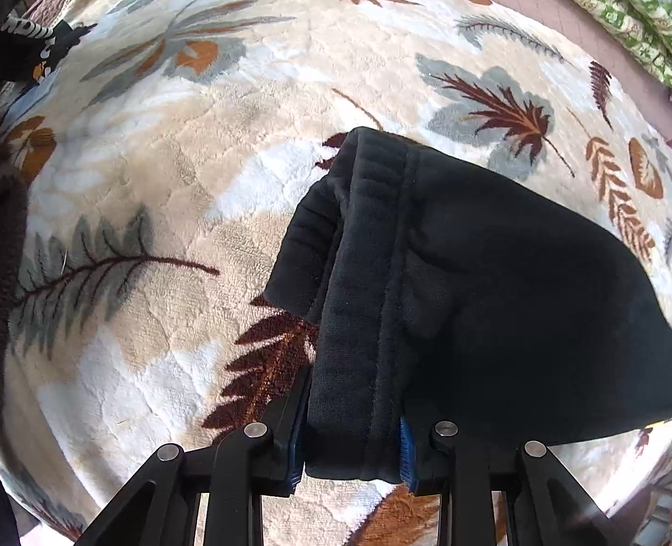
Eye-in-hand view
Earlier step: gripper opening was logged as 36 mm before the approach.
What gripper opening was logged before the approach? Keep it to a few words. 36 mm
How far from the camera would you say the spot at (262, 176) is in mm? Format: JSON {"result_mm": 138}
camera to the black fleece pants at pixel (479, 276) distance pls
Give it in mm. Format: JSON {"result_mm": 128}
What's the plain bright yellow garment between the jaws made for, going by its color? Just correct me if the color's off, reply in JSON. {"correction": "the garment between the jaws is black, not bright yellow"}
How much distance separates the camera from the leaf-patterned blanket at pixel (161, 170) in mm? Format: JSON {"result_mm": 130}
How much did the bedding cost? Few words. Can't tell from the photo.
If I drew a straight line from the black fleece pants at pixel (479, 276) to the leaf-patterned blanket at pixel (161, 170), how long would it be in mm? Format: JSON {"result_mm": 168}
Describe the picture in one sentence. A two-jaw gripper is at the edge of a dark piece of clothing lying on a quilted cover printed with leaves.
